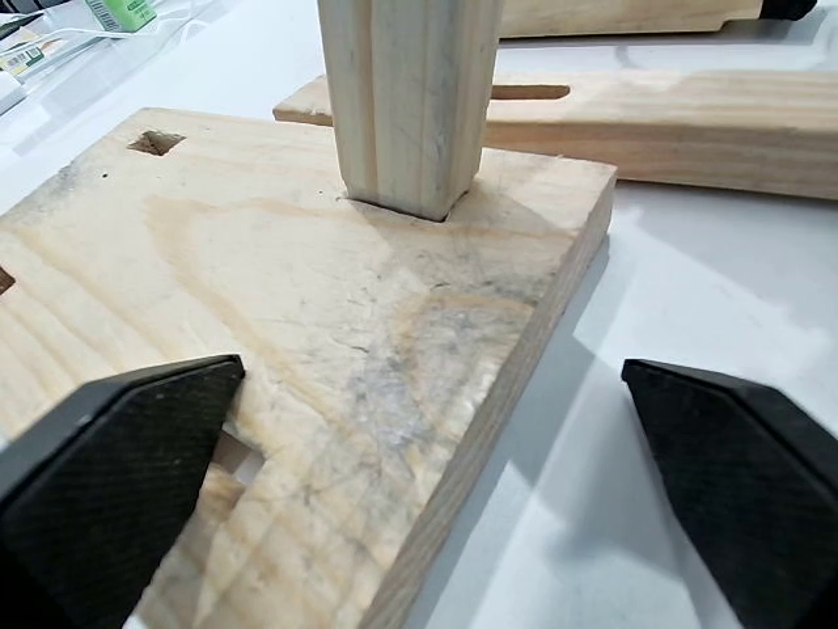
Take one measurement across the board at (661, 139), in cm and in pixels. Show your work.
True span: about 3.9 cm
Edges: (660, 181), (663, 71)
Span in the image = sqrt((663 - 660)^2 + (181 - 71)^2) = 110 px
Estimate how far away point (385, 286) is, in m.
0.096
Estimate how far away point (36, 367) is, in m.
0.101
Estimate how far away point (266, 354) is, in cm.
9.2
